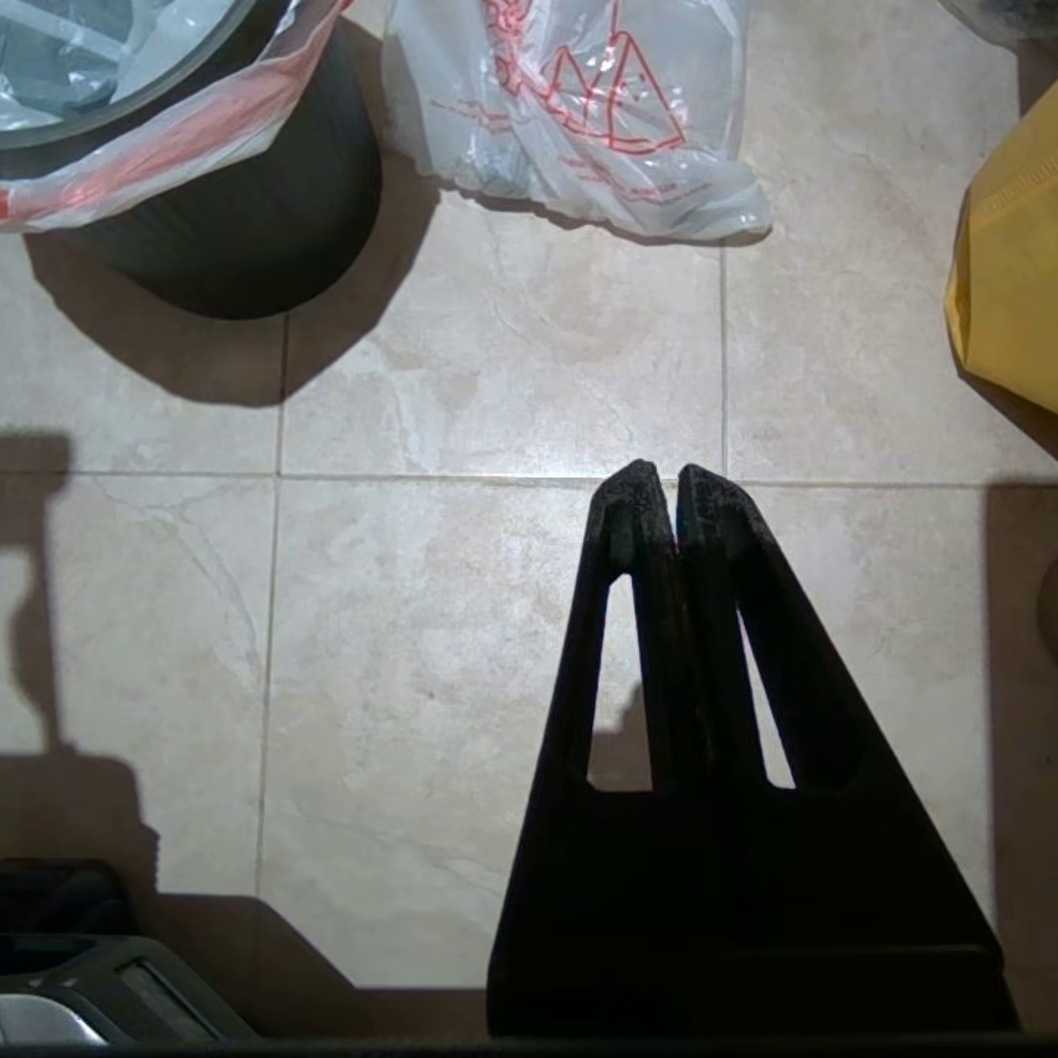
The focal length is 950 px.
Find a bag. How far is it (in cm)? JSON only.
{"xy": [566, 100], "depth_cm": 58.6}
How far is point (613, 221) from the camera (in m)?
0.639
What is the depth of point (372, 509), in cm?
64.4
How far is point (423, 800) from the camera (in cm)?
62.3
